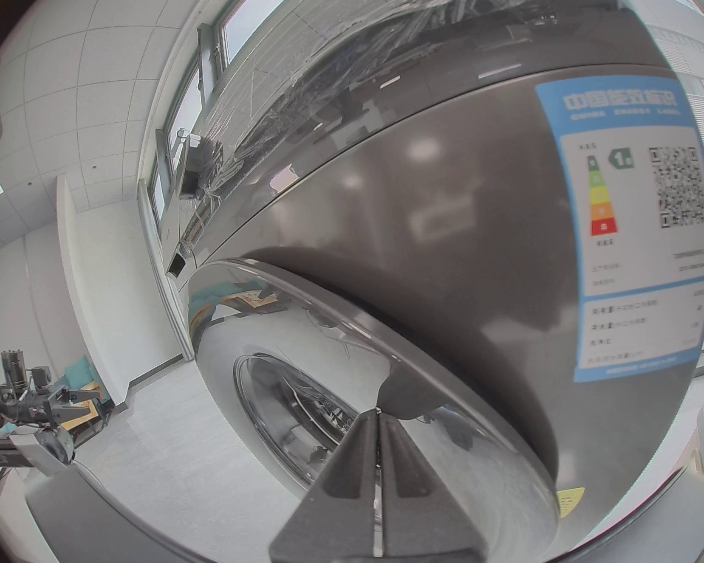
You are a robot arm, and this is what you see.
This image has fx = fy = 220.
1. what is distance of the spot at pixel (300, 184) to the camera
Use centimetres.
10.5
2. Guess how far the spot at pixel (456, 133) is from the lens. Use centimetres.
6.1
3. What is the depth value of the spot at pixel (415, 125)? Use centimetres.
6.8
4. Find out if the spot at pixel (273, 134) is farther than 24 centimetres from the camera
no
